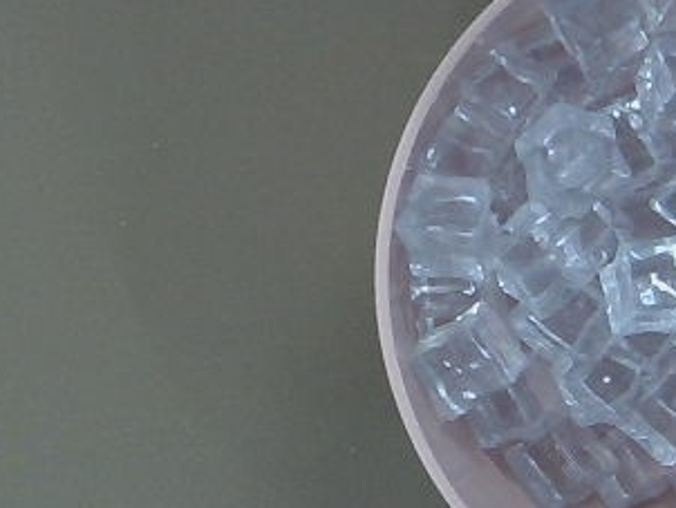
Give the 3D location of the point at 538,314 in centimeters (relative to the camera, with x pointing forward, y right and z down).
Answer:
(30.5, 5.7, 1.7)

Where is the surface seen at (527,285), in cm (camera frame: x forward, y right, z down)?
(30.2, 5.3, 0.9)

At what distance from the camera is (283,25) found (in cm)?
36.1

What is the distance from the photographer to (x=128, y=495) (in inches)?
14.64

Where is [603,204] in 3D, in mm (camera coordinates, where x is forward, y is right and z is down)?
(304, 76, -14)

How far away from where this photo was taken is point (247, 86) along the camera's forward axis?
363mm

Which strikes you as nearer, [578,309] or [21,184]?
[578,309]

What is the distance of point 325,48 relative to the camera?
0.362 meters

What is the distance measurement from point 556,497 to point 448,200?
102 mm

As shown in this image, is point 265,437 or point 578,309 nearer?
point 578,309

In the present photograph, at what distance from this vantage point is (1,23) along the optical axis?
36.2cm

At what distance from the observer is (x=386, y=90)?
1.189 feet

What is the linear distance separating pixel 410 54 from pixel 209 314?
0.378 ft

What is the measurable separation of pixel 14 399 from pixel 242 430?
0.272 ft

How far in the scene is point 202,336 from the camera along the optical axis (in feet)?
1.208

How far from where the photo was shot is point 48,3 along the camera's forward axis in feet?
1.185

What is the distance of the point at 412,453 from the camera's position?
0.371 meters

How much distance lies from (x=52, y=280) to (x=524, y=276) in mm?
168

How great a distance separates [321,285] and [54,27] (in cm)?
13.2

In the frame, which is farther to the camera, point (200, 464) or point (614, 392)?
point (200, 464)

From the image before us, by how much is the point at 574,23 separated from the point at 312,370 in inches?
5.91
